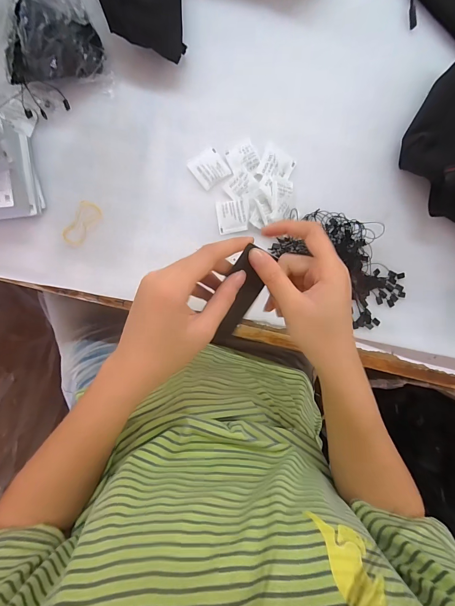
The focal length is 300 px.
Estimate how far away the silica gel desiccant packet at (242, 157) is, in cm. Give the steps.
Endpoints: (225, 157), (259, 157)
Physical size ≈ 4.3 cm
Size in the image = 259 − 225 = 34 px
Depth = focal length × physical size / size in the image = 300 × 4.3 / 34 = 37.9 cm
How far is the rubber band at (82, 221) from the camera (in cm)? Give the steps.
Endpoints: (95, 204), (70, 245)
Physical size ≈ 5.8 cm
Size in the image = √((95 − 70)² + (245 − 204)²) = 48 px
Depth = focal length × physical size / size in the image = 300 × 5.8 / 48 = 36.2 cm
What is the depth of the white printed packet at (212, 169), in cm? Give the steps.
Endpoints: (201, 152), (221, 181)
Physical size ≈ 4.5 cm
Size in the image = √((221 − 201)² + (181 − 152)²) = 35 px
Depth = focal length × physical size / size in the image = 300 × 4.5 / 35 = 38.6 cm
